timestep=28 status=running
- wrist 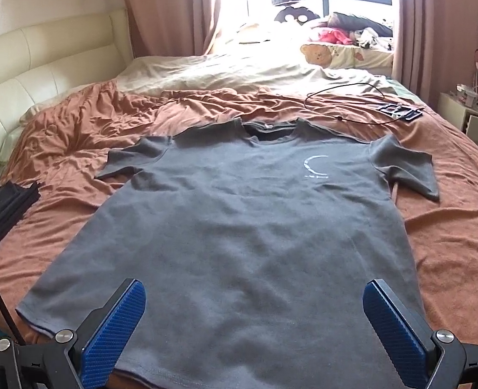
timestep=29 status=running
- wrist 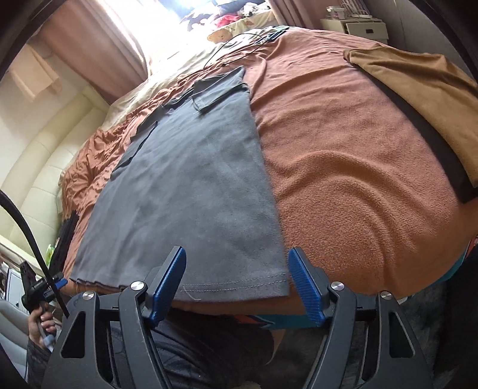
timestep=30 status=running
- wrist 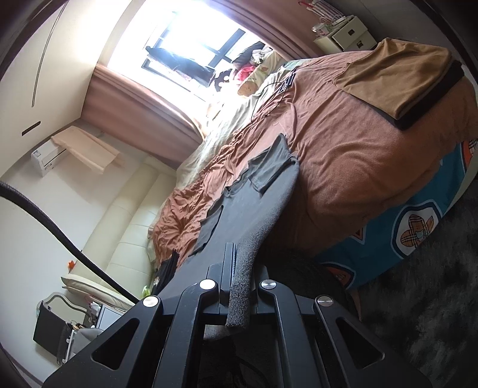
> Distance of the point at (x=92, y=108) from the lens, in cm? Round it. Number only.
167
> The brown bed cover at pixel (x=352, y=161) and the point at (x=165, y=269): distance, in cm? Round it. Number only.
100
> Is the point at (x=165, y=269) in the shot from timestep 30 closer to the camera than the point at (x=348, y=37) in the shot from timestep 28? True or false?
True
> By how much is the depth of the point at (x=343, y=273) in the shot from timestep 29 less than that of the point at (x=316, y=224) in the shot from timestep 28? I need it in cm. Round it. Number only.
26
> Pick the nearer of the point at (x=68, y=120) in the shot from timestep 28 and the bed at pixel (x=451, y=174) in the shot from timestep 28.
bed at pixel (x=451, y=174) in the shot from timestep 28
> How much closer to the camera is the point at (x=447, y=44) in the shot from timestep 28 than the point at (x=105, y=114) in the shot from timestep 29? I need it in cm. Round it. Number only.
37
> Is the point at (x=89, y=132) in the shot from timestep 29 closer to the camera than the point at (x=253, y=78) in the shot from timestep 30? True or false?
True
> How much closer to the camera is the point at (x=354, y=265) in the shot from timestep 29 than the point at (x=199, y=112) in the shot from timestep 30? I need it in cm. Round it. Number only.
182
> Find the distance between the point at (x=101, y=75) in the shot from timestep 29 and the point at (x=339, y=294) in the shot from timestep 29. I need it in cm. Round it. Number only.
222
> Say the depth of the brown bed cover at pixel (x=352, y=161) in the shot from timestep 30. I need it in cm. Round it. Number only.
29
